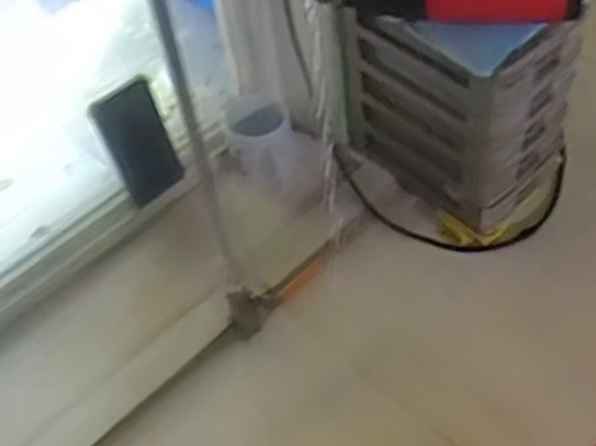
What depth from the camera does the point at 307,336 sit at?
2.940 feet

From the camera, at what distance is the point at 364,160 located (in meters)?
1.070

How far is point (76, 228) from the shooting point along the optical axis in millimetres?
1004

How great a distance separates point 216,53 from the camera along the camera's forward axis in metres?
1.025

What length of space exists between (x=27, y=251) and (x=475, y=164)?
20.78 inches

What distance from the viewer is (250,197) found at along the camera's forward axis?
3.446ft

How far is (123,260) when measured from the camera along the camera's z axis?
103.8cm

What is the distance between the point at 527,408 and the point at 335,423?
0.669 ft

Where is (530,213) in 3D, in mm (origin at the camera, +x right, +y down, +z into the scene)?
(291, -12, 992)

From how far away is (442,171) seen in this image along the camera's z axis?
3.193 ft

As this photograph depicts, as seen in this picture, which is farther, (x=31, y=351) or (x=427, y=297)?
(x=31, y=351)

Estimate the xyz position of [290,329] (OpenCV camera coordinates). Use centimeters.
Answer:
(-0.7, 11.7, 90.2)

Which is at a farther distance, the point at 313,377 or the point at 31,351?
the point at 31,351

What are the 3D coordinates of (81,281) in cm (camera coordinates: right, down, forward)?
(-25.9, 7.0, 102.4)

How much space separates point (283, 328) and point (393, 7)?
366mm

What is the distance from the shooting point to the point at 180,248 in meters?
1.052

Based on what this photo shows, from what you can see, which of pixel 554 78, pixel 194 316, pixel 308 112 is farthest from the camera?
pixel 308 112

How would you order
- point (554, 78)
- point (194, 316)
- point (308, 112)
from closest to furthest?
point (554, 78), point (194, 316), point (308, 112)

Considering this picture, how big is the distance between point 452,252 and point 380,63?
0.767 ft

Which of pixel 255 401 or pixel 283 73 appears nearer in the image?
pixel 255 401

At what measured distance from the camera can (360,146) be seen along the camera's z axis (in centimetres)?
105.7

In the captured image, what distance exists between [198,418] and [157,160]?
316mm

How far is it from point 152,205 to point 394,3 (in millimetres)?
422
